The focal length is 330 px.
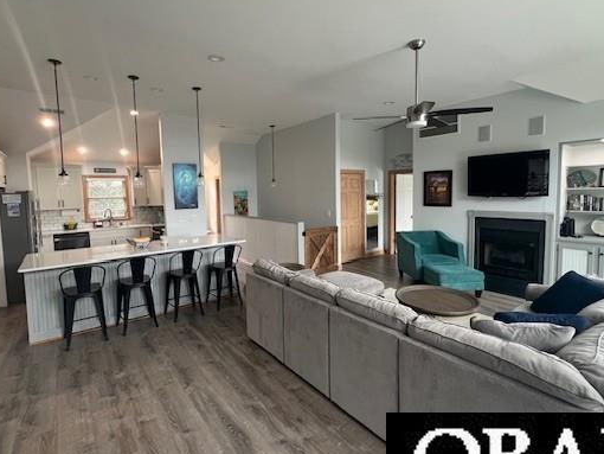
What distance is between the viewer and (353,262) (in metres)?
7.56

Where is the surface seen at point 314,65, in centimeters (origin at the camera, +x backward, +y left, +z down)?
(-360, -13, -180)

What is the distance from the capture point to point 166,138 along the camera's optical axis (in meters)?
5.64

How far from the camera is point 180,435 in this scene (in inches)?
88.3

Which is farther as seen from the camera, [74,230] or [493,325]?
[74,230]

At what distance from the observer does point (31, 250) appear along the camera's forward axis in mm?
4869

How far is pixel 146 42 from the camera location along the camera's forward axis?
2.90 metres

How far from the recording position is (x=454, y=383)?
1765mm

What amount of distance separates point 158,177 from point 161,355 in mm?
5633

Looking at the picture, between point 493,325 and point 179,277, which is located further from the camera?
point 179,277

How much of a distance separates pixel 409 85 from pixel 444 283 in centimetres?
284

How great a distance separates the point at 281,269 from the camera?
322 cm

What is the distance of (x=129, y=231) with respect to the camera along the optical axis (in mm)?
7668

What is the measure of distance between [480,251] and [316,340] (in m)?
4.16

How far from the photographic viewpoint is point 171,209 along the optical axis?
5822 mm

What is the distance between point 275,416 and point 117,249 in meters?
3.09

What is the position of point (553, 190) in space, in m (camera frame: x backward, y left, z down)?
(-4.79, -3.57, -0.53)

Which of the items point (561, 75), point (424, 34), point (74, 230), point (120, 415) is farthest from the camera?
point (74, 230)

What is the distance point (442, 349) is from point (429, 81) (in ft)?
12.0

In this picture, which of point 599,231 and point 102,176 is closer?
point 599,231

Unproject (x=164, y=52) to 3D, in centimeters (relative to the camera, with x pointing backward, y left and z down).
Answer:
(-313, 136, -172)

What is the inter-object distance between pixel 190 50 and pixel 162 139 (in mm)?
2851

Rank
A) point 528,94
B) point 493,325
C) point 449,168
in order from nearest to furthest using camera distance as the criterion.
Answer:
1. point 493,325
2. point 528,94
3. point 449,168
